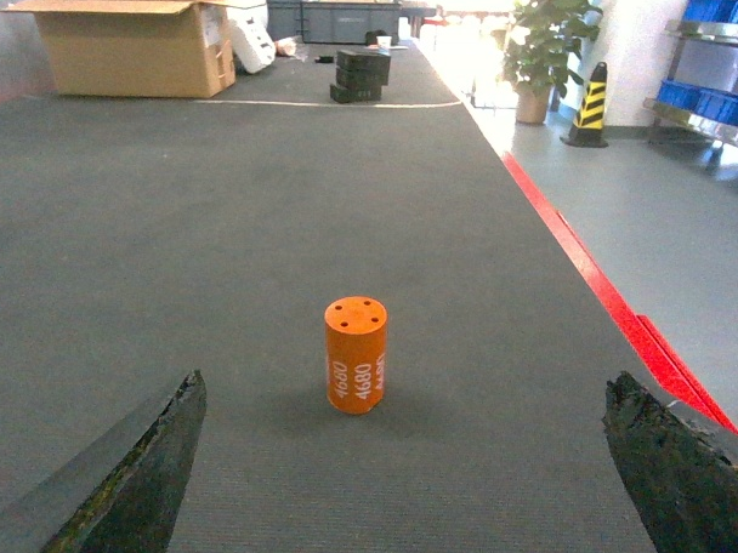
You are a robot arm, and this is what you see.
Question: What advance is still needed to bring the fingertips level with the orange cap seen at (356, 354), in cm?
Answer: 19 centimetres

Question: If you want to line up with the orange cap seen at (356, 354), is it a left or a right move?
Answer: left

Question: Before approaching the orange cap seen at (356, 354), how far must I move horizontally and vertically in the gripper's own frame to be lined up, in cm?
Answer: 1 centimetre to the left, 15 centimetres down

